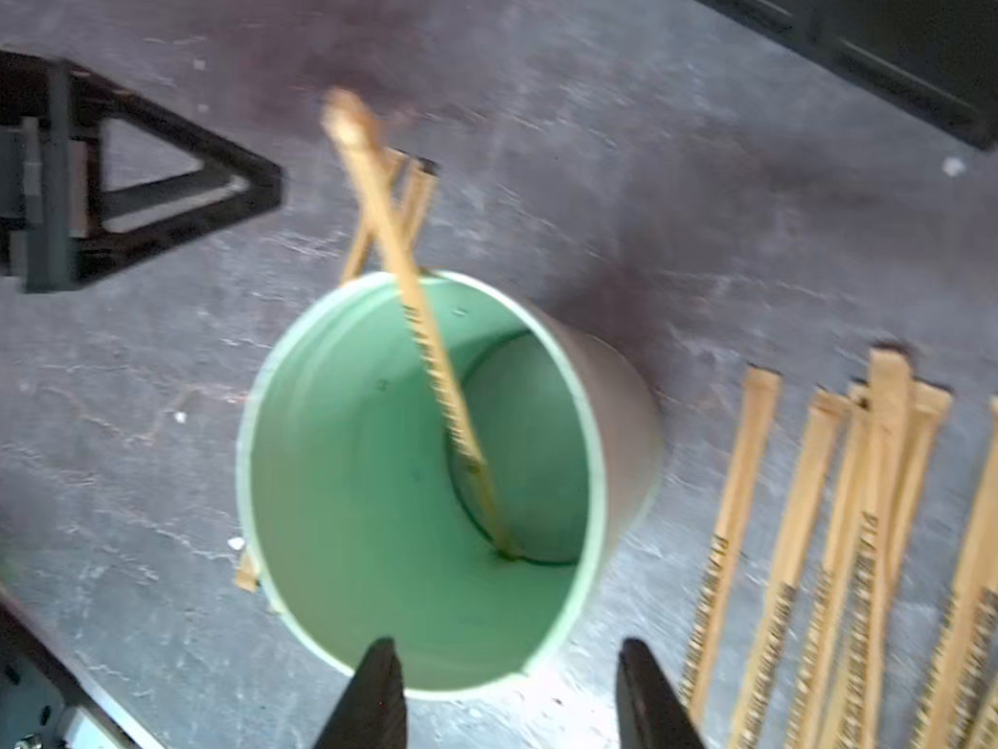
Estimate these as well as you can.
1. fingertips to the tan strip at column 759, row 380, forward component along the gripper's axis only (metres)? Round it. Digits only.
0.19
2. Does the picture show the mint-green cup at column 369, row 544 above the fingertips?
yes
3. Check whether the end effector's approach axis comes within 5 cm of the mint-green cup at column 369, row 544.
no
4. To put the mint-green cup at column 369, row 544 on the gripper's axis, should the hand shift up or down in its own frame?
down
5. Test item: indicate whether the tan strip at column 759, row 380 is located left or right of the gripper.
right
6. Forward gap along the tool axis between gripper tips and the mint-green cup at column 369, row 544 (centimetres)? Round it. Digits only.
11
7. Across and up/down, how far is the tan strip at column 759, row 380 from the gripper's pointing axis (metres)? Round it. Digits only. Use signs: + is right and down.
[0.11, 0.07]
